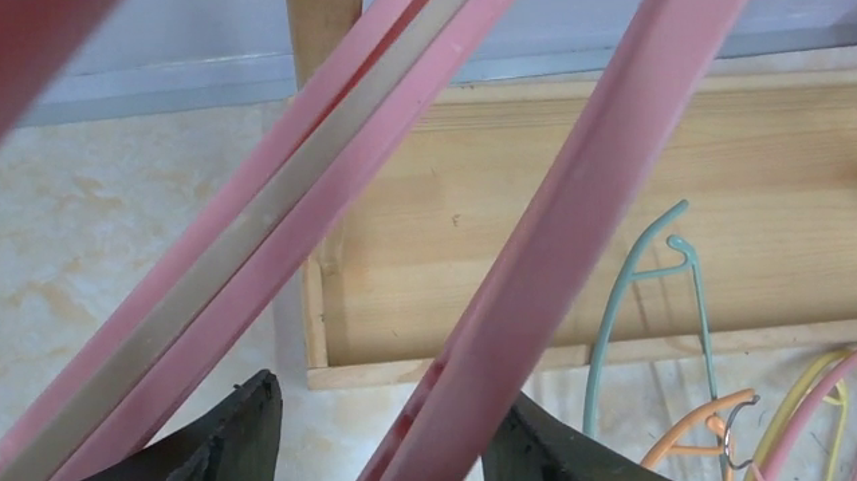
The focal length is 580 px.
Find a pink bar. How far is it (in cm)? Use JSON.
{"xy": [433, 445], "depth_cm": 9.3}
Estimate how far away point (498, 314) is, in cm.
9.1
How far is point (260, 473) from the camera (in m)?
0.124
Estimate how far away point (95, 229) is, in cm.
49.3
